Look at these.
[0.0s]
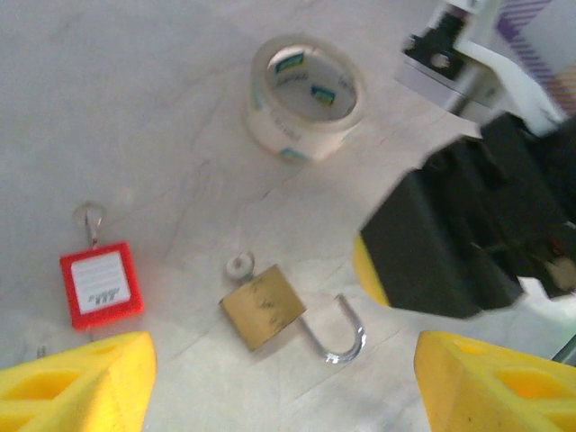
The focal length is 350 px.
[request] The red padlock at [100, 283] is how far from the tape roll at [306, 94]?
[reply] Roughly 9.7 in in a straight line.
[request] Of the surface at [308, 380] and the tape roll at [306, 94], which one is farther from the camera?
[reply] I'd go with the tape roll at [306, 94].
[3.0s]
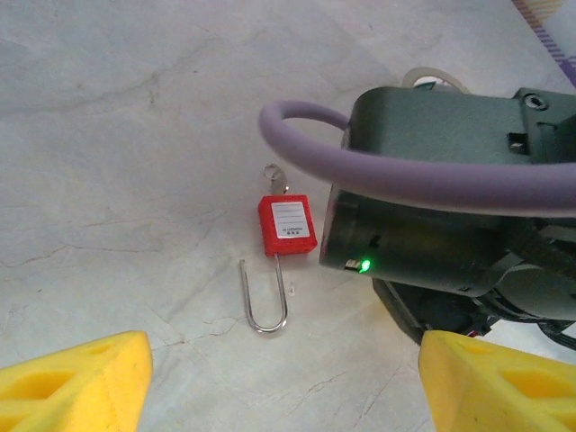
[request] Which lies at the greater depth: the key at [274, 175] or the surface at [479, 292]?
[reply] Farther: the key at [274, 175]
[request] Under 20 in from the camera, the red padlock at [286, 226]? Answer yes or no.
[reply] yes
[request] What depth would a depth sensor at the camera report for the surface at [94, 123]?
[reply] Approximately 11.2 in.
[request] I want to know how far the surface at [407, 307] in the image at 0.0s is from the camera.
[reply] Its depth is about 5.6 in.
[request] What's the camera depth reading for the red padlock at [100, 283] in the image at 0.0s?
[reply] Depth: 8.2 in.
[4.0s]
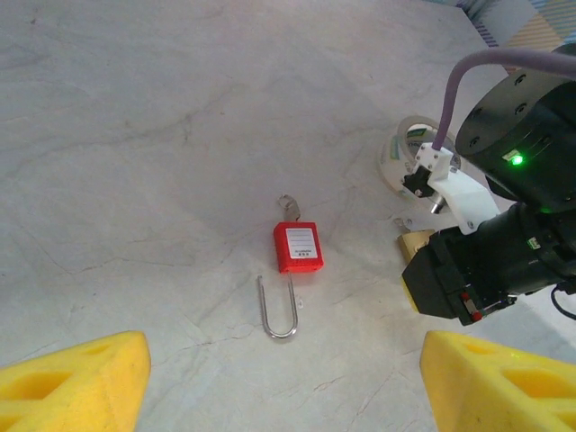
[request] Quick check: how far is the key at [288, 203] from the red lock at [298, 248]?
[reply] Roughly 2.4 in.
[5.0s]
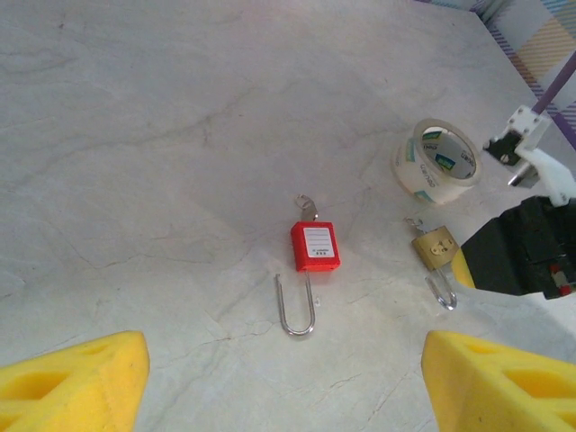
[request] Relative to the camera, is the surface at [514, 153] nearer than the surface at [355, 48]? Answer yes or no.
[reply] yes
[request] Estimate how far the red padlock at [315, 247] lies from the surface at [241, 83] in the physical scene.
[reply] My estimate is 9.1 in.
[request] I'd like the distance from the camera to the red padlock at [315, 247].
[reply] Its depth is about 13.1 in.
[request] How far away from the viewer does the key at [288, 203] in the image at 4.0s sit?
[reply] About 14.5 in.
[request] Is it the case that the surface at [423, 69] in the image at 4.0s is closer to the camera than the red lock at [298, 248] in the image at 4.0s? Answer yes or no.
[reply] no
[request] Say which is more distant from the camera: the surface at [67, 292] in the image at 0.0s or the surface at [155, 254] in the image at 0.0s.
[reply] The more distant is the surface at [155, 254] in the image at 0.0s.
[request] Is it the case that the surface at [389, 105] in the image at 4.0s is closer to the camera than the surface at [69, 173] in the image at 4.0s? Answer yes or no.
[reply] no
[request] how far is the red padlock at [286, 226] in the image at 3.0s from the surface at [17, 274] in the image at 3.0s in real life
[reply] approx 7.2 in
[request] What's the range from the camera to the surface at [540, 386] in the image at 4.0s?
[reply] That's 2.8 in.
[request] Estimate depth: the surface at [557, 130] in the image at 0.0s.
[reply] 5.0 in.
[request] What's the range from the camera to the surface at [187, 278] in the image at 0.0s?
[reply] Roughly 9.6 in.
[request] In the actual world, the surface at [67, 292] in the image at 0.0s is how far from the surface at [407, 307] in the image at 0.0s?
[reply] About 7.3 in.
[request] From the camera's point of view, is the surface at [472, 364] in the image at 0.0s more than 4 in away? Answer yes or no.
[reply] no
